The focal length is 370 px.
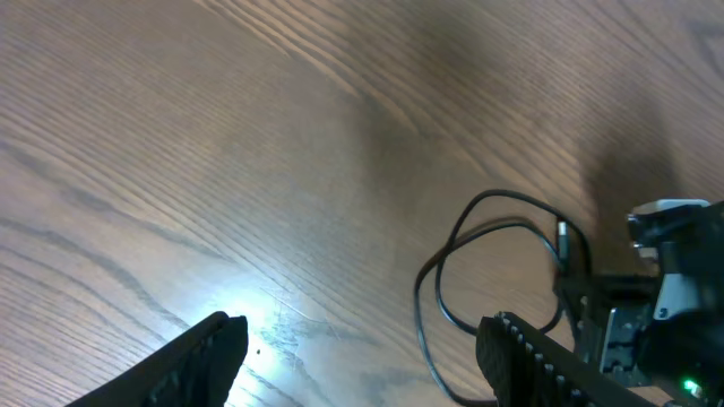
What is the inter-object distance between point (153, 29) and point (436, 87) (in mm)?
260

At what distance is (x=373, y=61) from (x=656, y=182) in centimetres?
30.6

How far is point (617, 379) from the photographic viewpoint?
252 millimetres

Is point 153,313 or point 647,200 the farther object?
point 647,200

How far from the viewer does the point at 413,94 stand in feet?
1.13

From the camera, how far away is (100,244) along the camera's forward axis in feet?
1.01

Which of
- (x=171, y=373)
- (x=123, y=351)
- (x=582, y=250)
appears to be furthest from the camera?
(x=582, y=250)

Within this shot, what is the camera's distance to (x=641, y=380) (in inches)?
10.00

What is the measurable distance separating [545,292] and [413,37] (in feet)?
0.89

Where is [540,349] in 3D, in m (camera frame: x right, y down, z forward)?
(0.035, 0.029, 0.073)

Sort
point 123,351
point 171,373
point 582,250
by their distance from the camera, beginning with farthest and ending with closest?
1. point 582,250
2. point 123,351
3. point 171,373

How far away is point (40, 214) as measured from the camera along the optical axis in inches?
12.02

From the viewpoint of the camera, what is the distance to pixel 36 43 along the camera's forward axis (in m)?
0.31

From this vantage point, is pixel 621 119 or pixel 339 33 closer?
pixel 339 33

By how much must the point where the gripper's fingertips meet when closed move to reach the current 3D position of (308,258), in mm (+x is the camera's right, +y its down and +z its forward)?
(-49, 14, 230)

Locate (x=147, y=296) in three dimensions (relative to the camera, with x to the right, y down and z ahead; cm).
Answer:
(-18.5, 7.9, 31.0)

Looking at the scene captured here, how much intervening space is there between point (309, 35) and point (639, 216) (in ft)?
1.00

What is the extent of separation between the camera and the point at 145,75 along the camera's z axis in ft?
1.05

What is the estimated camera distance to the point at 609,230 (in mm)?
356

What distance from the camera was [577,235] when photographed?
35.2 centimetres

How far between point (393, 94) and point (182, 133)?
0.627 ft

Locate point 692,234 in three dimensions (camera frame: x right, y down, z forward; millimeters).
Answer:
(204, 19, 227)

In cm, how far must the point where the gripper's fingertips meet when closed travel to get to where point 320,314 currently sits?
24.0

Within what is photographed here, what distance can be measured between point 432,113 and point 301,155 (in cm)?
12.8

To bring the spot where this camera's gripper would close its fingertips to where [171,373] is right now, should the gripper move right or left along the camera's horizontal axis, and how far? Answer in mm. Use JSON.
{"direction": "left", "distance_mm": 33}

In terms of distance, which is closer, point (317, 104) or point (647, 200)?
point (317, 104)

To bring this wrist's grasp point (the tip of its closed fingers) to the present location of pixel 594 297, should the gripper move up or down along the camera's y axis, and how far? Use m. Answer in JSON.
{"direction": "down", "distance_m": 0.034}
